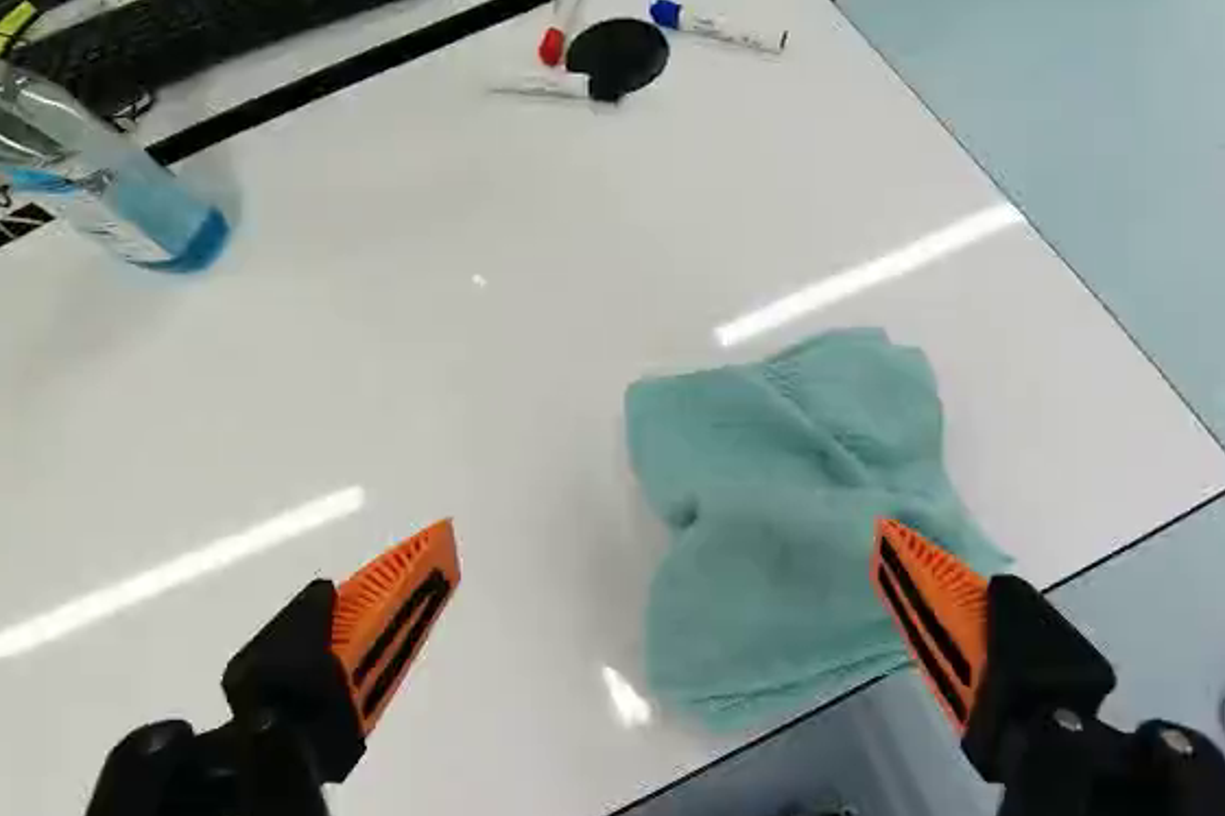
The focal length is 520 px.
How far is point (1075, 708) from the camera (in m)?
0.10
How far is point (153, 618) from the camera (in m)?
0.32
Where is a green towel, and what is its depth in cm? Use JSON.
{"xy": [791, 516], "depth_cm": 23.5}
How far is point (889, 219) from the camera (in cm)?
37.0
